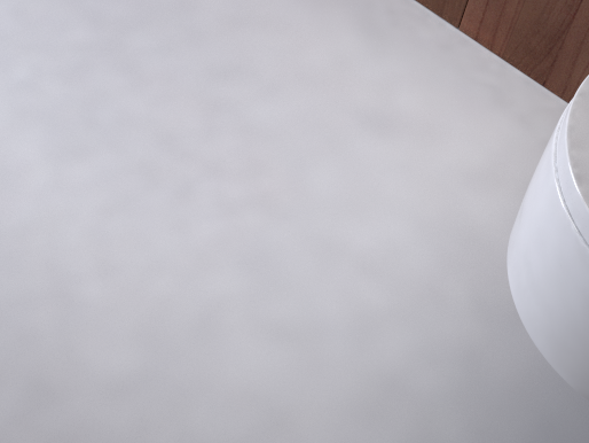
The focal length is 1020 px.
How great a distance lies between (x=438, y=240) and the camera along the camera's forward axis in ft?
4.25

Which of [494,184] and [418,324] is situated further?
[494,184]

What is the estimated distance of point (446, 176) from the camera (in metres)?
1.36

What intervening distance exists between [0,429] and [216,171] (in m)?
0.43

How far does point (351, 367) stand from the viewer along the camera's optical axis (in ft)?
3.86

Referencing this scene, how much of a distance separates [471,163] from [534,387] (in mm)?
325

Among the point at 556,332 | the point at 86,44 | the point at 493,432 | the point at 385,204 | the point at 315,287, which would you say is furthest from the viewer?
the point at 86,44

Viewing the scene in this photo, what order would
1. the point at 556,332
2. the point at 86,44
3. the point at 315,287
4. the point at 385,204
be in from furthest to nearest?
1. the point at 86,44
2. the point at 385,204
3. the point at 315,287
4. the point at 556,332

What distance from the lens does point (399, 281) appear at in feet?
4.11

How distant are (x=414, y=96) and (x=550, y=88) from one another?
0.20 m

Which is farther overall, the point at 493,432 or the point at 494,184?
the point at 494,184

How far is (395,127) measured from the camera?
1393 millimetres

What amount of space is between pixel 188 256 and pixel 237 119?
23cm

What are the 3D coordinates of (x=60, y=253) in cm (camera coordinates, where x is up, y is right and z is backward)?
(-4, -28, -121)

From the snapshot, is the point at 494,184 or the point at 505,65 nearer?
the point at 494,184

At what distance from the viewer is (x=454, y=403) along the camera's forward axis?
1.17 metres

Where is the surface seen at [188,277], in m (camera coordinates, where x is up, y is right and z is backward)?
(-0.07, -0.13, -1.22)

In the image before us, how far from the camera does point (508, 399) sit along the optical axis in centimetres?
118

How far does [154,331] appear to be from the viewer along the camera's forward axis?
1.17 m

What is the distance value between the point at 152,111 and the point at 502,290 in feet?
1.67

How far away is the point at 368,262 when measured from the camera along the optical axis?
4.14 feet

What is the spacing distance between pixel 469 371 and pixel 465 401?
0.13 ft

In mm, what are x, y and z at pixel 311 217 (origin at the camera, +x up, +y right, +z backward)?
(5, 21, -1291)
